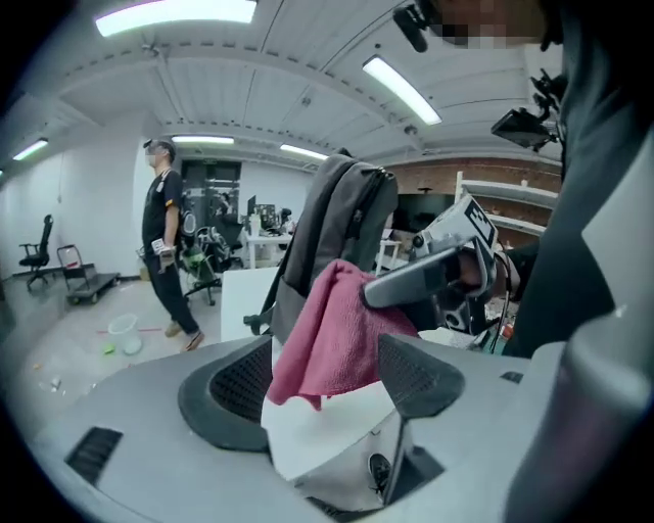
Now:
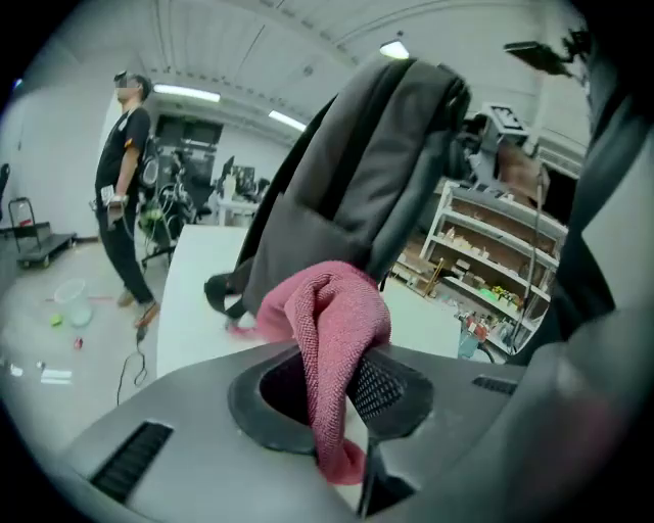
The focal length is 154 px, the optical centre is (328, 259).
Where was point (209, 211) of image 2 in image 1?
[241, 245]
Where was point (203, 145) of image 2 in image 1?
[227, 182]
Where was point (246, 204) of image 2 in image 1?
[272, 238]
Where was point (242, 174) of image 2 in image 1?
[265, 211]
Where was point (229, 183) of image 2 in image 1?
[254, 221]
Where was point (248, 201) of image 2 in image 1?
[273, 235]
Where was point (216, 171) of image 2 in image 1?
[241, 205]
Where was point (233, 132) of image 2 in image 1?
[251, 167]
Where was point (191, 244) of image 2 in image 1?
[234, 287]
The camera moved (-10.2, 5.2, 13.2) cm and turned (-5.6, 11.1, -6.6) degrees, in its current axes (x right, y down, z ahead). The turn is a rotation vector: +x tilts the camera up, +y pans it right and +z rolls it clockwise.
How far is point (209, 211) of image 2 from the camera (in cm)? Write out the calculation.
In image 1: (241, 245)
Lens distortion: too large to triangulate
Depth ≈ 225.4 cm
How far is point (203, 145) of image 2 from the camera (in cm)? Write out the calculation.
In image 1: (227, 182)
Lens distortion: too large to triangulate
Depth ≈ 295.8 cm
